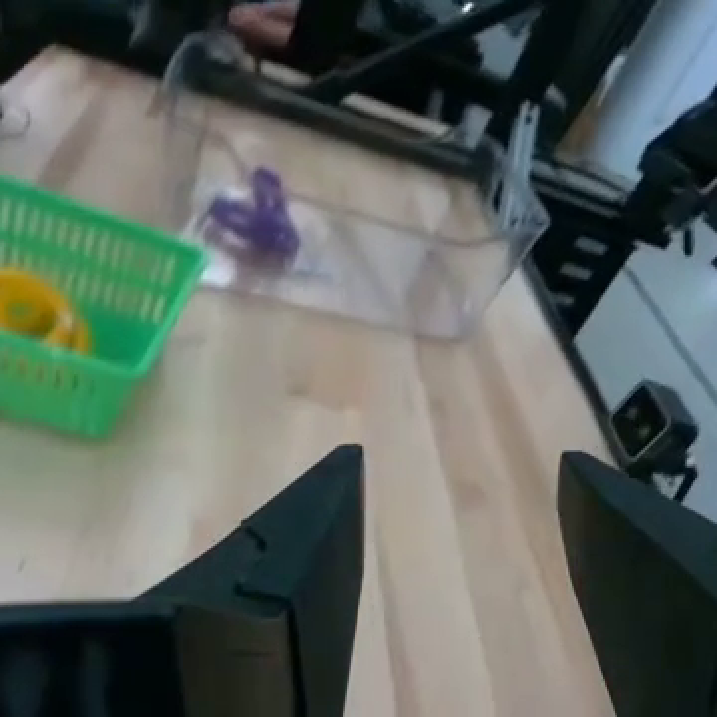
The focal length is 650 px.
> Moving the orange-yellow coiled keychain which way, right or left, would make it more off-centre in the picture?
left
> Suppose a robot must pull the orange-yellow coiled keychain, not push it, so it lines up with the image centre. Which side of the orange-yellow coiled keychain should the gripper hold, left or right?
right
